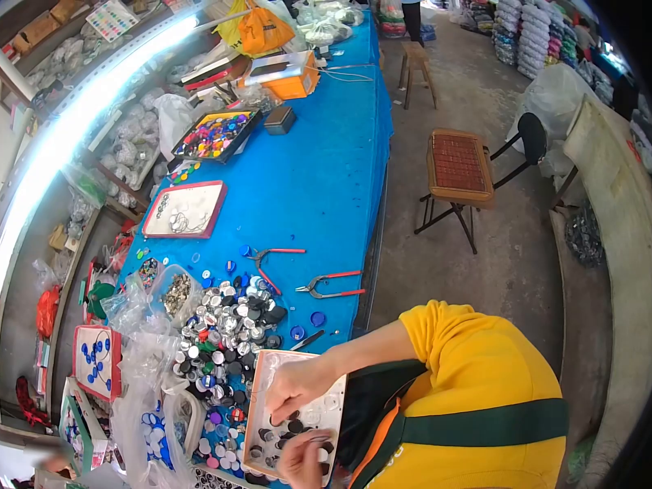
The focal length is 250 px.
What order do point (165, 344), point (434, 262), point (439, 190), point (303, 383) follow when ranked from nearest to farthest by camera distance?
point (303, 383)
point (165, 344)
point (439, 190)
point (434, 262)

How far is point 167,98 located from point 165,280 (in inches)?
56.03

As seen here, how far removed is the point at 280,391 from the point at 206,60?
4.050 feet

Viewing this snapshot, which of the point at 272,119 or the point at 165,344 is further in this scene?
the point at 272,119

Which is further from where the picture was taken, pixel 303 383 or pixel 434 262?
pixel 434 262

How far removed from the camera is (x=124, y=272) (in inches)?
27.83

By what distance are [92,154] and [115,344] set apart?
1.44 meters

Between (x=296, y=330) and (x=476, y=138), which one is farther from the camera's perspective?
(x=476, y=138)

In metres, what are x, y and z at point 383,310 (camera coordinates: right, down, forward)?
(0.260, 0.286, 1.066)

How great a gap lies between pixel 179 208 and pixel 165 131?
105.0 cm

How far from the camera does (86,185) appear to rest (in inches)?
37.27

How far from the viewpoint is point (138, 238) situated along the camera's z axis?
760 mm

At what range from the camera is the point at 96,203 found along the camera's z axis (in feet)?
3.38

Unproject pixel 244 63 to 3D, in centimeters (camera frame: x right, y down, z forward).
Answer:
(-33.5, -83.2, 87.3)

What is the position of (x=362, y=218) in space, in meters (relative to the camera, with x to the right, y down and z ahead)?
(0.089, -0.064, 0.603)

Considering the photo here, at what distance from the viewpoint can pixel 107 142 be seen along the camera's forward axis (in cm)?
108.6

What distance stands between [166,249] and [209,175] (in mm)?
300

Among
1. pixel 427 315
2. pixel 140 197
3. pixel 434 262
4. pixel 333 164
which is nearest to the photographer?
pixel 427 315

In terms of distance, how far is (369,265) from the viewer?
1.07 meters

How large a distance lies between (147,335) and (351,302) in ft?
1.58

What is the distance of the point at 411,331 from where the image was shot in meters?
0.33

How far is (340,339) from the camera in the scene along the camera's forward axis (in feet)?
1.61

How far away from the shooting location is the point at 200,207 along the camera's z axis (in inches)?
29.17
